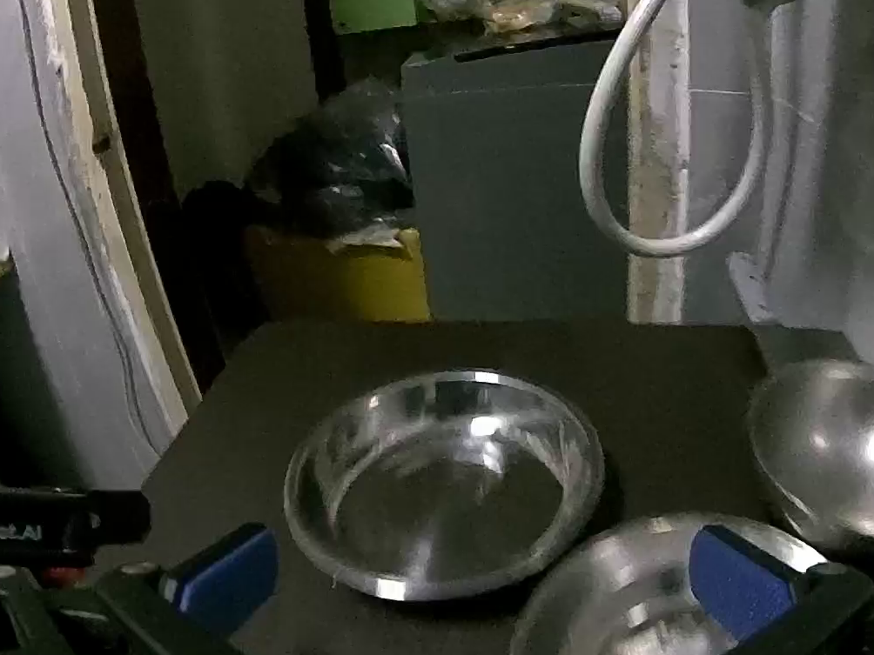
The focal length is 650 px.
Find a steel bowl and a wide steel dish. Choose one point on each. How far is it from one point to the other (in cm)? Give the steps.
Steel bowl: at (448, 483), depth ≈ 35.1 cm
Wide steel dish: at (613, 628), depth ≈ 26.4 cm
Offset in the image plane ≈ 9.2 cm
Depth offset = 35.1 - 26.4 = 8.7 cm
Distance = sqrt(offset in the image plane^2 + depth offset^2) = sqrt(9.2^2 + 8.7^2) = 12.7 cm
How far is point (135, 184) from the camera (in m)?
0.799
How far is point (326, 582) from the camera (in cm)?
29.8
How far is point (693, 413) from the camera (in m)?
0.386
